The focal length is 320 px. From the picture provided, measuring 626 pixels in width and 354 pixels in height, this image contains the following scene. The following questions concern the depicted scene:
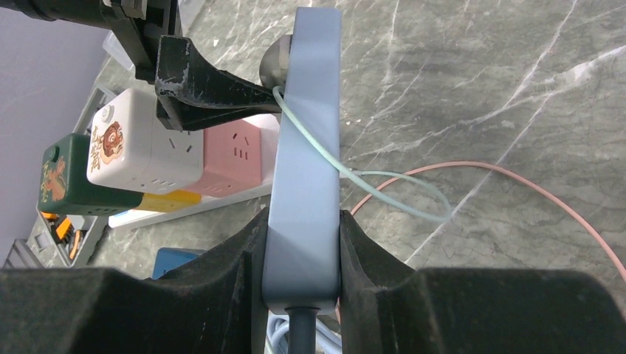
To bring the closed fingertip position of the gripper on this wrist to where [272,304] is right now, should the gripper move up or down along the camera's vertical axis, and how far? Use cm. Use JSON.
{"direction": "down", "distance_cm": 2.5}

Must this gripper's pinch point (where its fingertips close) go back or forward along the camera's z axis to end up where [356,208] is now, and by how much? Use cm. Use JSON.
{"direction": "forward", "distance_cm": 13.0}

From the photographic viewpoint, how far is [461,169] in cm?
24.5

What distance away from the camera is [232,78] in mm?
161

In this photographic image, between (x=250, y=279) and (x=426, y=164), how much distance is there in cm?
19.8

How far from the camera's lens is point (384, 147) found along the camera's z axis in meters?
0.28

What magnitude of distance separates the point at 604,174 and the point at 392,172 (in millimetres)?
138

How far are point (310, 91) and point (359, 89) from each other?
166 millimetres

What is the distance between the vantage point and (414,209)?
9.99 inches

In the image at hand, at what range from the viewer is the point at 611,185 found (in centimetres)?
19.8

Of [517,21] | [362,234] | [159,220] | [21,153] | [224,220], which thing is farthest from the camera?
[21,153]

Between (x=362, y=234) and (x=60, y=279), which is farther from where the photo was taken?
(x=362, y=234)

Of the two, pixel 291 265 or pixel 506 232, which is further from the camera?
pixel 506 232

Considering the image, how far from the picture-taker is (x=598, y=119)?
8.23 inches

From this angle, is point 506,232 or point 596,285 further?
point 506,232

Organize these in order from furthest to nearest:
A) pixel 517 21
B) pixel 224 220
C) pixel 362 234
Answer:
pixel 224 220
pixel 517 21
pixel 362 234

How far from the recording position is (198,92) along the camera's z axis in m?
0.13

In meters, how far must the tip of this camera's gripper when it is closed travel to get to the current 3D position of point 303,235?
0.03

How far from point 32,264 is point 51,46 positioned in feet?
1.28

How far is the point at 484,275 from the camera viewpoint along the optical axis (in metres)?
0.03

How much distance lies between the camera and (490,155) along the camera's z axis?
0.776ft

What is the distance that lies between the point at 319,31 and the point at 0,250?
771 millimetres

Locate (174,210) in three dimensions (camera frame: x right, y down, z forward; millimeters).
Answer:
(-157, 38, 347)

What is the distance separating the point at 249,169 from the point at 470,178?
0.18 meters

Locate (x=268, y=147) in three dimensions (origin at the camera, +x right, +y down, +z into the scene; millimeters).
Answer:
(-47, -26, 299)

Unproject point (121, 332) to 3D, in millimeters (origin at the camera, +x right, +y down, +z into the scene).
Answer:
(-25, 20, 41)

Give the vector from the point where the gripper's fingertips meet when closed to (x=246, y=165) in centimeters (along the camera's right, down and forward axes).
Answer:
(-5.6, -2.7, 12.4)
